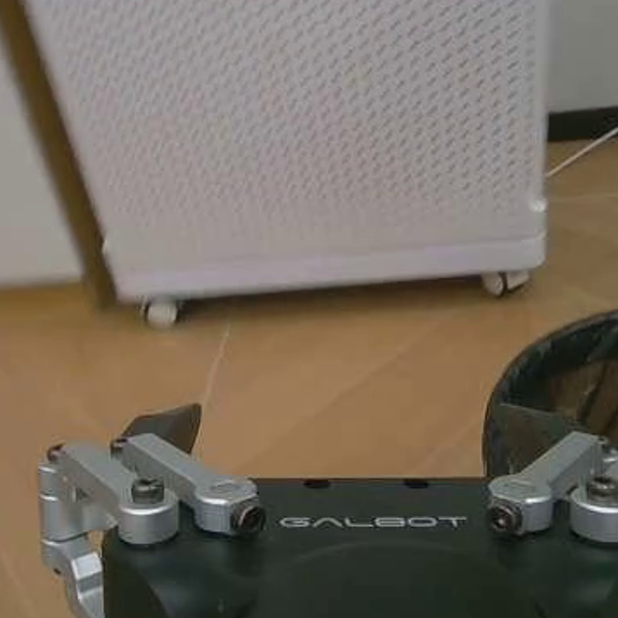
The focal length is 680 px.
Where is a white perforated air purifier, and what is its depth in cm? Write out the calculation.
Pixel: (289, 30)
Endpoints: (52, 81), (544, 81)
Span in pixels = 544 − 52 = 492 px
Real span ≈ 53.8 cm
Depth = focal length × real span / span in pixels = 680 × 53.8 / 492 = 74.4 cm
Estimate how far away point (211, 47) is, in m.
0.720
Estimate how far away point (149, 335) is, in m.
0.926
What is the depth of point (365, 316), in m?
0.895
